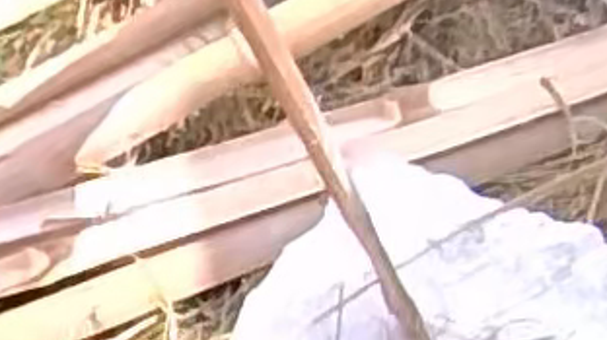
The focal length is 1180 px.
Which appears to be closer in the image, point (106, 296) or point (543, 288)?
point (543, 288)

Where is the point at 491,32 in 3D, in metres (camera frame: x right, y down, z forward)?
(0.105, -0.077, 0.673)

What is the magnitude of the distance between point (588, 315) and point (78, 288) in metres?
0.269

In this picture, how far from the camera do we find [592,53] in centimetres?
66.6

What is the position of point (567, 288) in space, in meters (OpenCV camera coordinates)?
(0.123, 0.055, 0.551)

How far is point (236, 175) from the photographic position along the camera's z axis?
658 mm

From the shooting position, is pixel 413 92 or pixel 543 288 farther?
pixel 413 92

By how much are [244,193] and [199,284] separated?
5.6cm

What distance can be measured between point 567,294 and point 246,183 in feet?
0.629

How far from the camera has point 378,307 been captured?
1.836 ft

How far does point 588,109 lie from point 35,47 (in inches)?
12.81

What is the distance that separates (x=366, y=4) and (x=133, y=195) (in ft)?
0.540

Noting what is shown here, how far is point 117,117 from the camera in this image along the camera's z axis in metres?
0.646

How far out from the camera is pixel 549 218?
1.864ft

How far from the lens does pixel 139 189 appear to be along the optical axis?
656 millimetres

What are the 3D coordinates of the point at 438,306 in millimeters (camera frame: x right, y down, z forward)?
(63, 64, 553)

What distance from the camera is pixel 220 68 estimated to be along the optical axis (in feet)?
2.120

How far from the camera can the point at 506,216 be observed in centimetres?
56.4

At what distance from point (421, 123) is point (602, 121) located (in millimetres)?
98

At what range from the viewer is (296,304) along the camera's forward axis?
573mm
